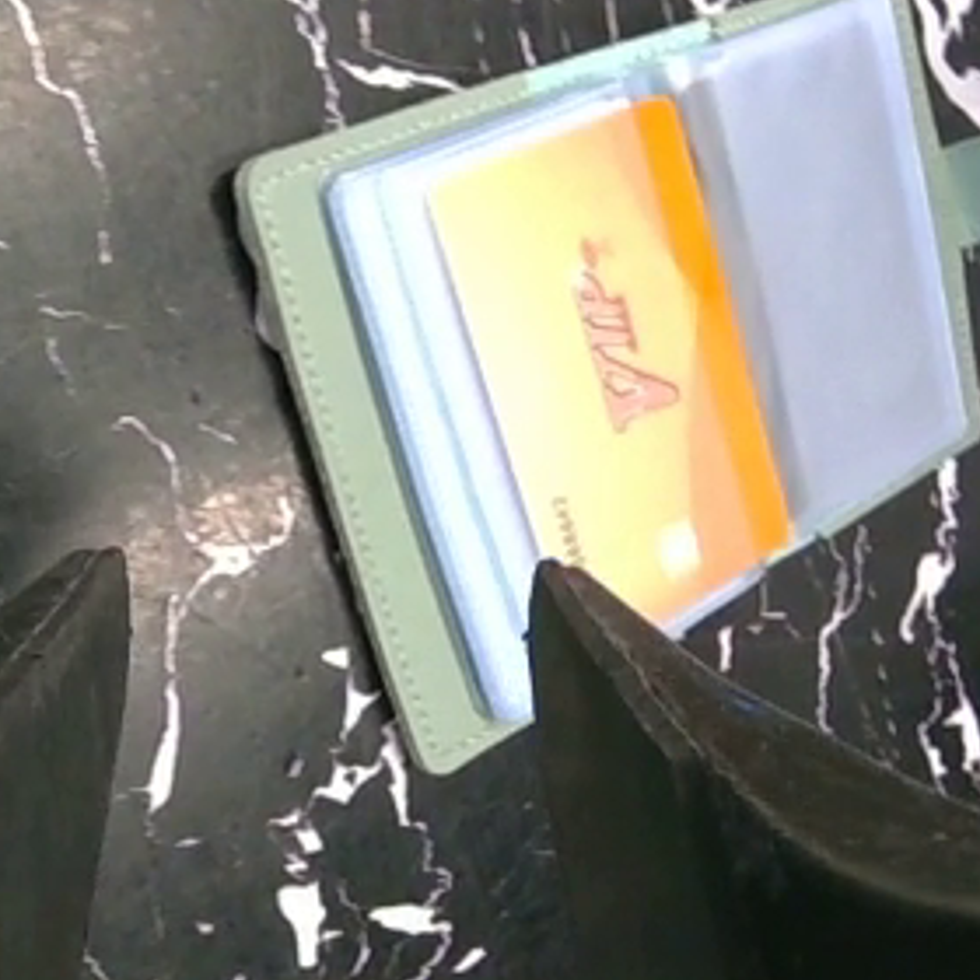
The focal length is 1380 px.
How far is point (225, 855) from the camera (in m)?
0.213
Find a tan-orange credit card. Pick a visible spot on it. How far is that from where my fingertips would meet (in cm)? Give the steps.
Where the fingertips would meet: at (324, 595), depth ≈ 14.9 cm
Tan-orange credit card: at (582, 250), depth ≈ 23.0 cm
Forward = object depth - fingertip depth = 23.0 - 14.9 = 8.1 cm
Right of the fingertips ≈ 4.2 cm
Down from the fingertips ≈ -4.8 cm
Distance = √(forward² + right² + down²) = √(8.1² + 4.2² + (-4.8)²) = 10.3 cm
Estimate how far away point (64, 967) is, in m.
0.115
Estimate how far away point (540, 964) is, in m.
0.246
